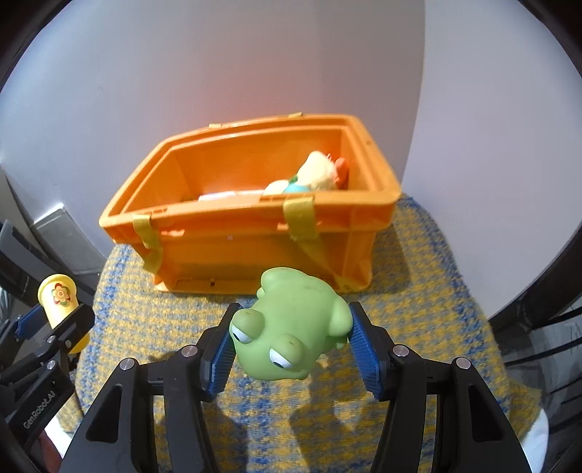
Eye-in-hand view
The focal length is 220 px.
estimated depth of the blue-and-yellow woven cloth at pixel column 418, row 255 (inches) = 11.6
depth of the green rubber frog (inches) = 3.5
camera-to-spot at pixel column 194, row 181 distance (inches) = 13.8
